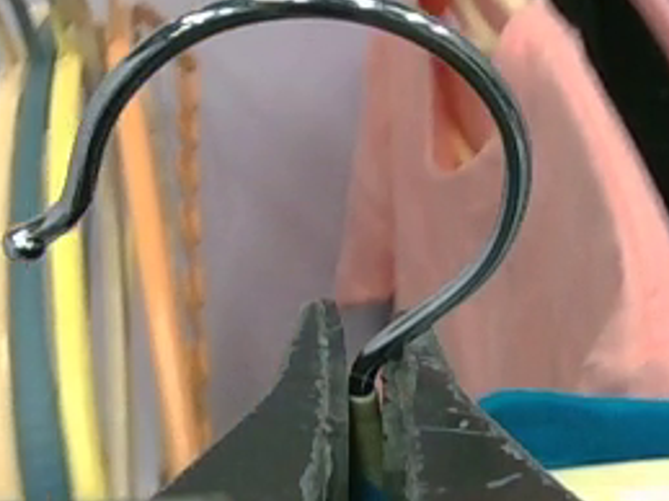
<question>Pixel (468, 16) closer than pixel (577, 225)? Answer yes or no.</question>
<answer>no</answer>
<question>Which of these is closer to the viewer: pixel (29, 331) or pixel (308, 256)?</question>
<answer>pixel (29, 331)</answer>
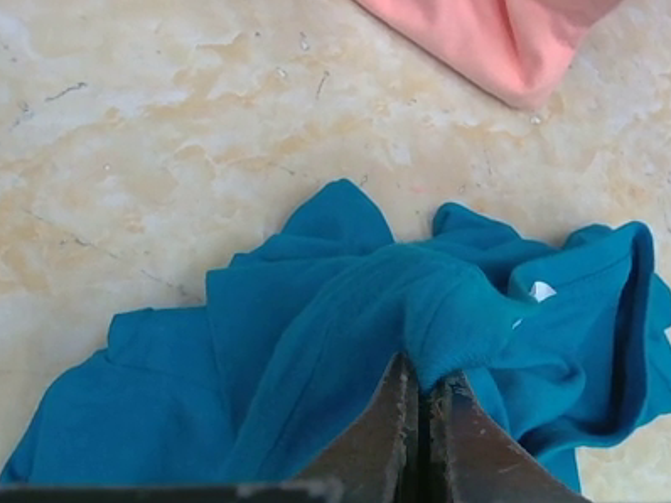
<question>Pixel (16, 321) closer than pixel (422, 341)? Answer yes or no.</question>
<answer>no</answer>
<question>Which of these is closer to the viewer: pixel (368, 373) or pixel (626, 113)?</question>
<answer>pixel (368, 373)</answer>
